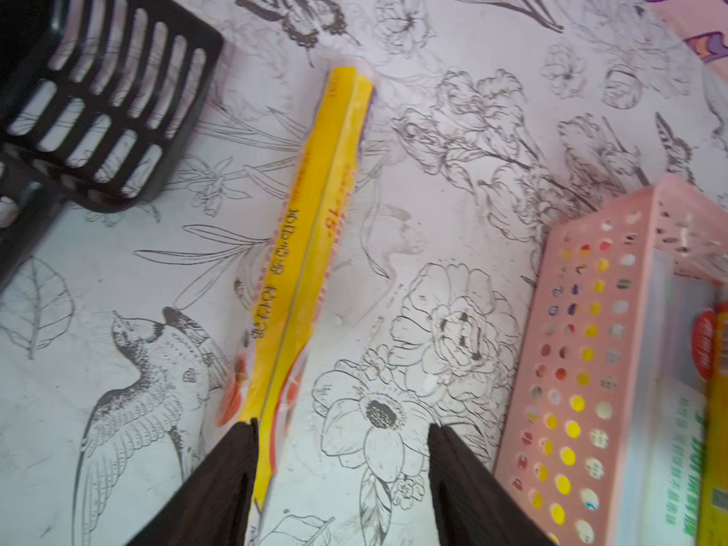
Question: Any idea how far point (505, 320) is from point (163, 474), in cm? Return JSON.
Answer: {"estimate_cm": 24.9}

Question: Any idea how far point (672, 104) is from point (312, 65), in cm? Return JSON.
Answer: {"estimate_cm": 41.3}

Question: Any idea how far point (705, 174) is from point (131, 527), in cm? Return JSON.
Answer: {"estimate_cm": 59.4}

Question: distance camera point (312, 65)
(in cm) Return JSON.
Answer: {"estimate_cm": 22.4}

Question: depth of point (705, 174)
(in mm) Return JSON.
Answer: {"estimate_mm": 366}

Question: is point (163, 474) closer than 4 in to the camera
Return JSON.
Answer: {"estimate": false}

